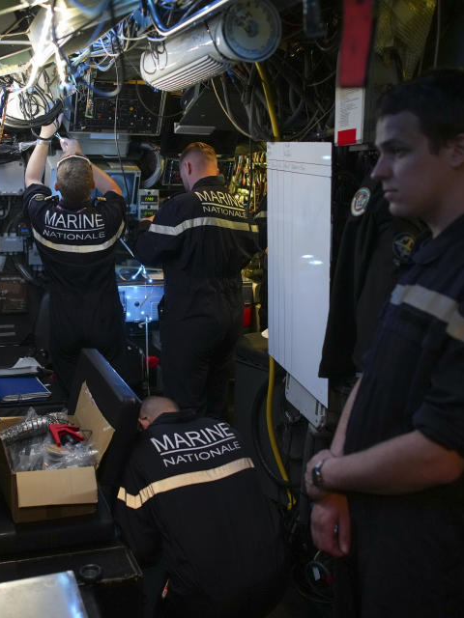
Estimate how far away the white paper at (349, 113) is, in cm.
232.4
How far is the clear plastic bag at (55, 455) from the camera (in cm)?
224.4
